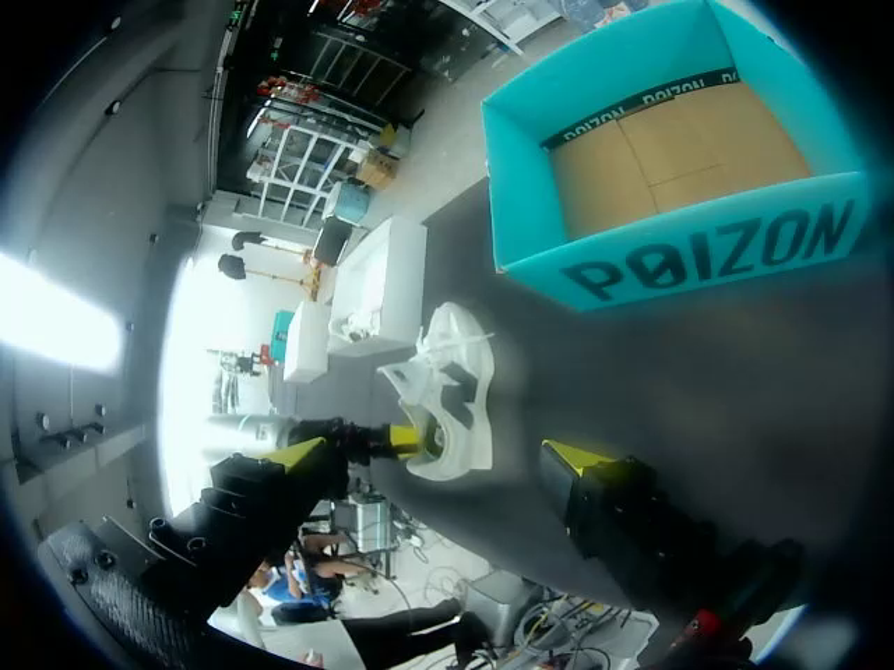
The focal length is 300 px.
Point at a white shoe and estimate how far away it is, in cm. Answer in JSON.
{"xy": [442, 384], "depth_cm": 42.8}
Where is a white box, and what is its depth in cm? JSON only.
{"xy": [368, 272], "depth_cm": 88.7}
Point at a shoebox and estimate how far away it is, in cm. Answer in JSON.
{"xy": [377, 170], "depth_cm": 286.6}
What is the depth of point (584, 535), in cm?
6.4
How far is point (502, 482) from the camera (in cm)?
39.6
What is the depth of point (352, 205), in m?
3.380
